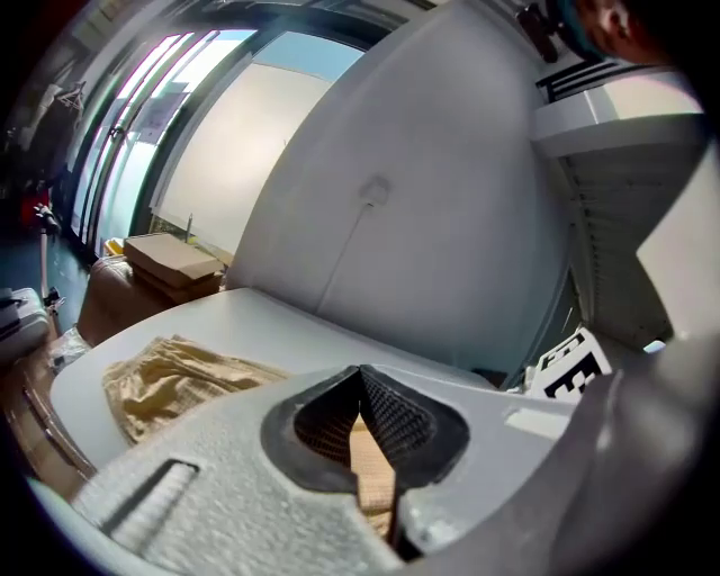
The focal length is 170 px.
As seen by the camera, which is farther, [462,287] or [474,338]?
[474,338]

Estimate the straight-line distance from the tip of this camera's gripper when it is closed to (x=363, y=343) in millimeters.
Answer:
484

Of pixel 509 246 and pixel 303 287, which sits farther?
pixel 509 246

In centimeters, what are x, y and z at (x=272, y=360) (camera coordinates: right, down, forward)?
(-17.1, 15.3, 29.8)

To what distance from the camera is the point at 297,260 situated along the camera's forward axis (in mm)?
587

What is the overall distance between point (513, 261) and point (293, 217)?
3.951 ft

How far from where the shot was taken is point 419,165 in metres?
0.594

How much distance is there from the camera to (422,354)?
0.791m

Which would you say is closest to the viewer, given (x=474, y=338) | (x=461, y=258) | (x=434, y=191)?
(x=434, y=191)

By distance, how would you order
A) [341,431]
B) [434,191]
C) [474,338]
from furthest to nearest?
[474,338] → [434,191] → [341,431]

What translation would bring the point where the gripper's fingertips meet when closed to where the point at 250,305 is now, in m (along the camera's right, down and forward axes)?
(-0.326, 0.010, 0.335)

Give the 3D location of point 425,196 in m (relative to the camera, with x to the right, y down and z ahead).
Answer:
(0.277, -0.364, 0.630)

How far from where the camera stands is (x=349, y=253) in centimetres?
62.3

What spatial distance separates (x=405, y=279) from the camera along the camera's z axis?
27.08 inches

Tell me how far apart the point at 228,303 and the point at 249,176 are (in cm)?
73.5

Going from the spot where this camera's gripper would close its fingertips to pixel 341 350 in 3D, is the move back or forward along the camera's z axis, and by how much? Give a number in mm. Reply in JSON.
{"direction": "forward", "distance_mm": 354}

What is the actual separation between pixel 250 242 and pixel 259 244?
0.032 meters

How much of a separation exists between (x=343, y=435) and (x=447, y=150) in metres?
0.955

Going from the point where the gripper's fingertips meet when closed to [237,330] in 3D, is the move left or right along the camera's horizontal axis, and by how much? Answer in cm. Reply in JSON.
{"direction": "left", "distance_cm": 27.6}

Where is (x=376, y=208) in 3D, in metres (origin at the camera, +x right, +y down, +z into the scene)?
(0.065, -0.285, 0.608)

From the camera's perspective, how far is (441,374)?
0.578 meters

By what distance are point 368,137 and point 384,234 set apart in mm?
392

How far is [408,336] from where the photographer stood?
2.448 ft

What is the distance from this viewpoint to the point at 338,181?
55.7 centimetres

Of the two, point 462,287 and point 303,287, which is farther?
point 462,287

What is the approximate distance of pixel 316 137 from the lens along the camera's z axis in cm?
49.2

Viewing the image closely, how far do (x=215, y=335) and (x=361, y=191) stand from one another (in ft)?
2.028
